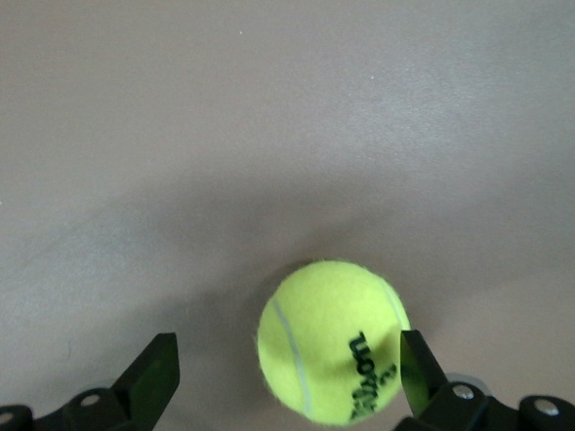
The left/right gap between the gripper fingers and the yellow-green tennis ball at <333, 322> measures 0.018 m to the right.
